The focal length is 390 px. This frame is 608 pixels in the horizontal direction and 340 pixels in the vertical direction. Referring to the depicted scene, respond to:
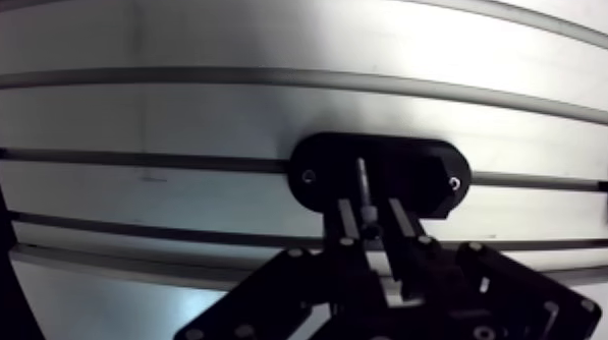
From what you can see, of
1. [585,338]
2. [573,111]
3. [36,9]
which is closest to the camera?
[585,338]

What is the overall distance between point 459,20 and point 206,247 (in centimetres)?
19.9

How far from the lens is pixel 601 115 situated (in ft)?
0.685

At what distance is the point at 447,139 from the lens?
0.209m

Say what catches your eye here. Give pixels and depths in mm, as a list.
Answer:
- black oval holder (421, 166): 203 mm
- tabletop (175, 115): 202 mm

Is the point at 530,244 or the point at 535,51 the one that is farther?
the point at 530,244

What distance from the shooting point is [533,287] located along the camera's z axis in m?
0.105

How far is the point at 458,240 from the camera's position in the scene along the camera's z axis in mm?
236

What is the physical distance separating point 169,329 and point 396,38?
9.50 inches

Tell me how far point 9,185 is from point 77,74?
4.10 inches

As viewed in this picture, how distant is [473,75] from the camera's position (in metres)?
0.194

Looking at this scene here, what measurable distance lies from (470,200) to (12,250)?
0.329m

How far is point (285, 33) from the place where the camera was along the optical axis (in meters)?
0.186

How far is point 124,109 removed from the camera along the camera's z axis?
20.0cm

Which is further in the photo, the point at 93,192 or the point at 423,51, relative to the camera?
the point at 93,192

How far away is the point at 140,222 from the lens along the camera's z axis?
22.9 cm

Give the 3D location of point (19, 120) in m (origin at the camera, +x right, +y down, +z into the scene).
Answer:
(-0.181, -0.033, 0.200)

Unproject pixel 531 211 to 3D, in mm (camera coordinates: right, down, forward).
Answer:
(152, 27, 230)
